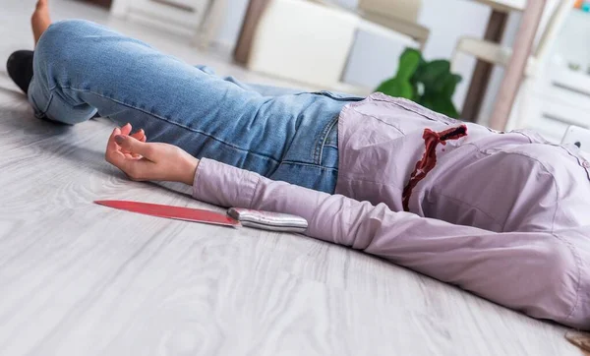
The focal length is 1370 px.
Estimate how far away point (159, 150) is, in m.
1.92
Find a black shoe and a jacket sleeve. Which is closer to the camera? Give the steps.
Black shoe: pixel (21, 68), depth ≈ 239.0 cm
Jacket sleeve: pixel (420, 242), depth ≈ 191.3 cm
Comparison: 191.3 < 239.0
Closer to the camera: jacket sleeve
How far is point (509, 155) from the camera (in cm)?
195.2
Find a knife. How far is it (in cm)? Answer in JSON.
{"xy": [214, 216], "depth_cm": 187.7}
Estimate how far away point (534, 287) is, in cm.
184.8
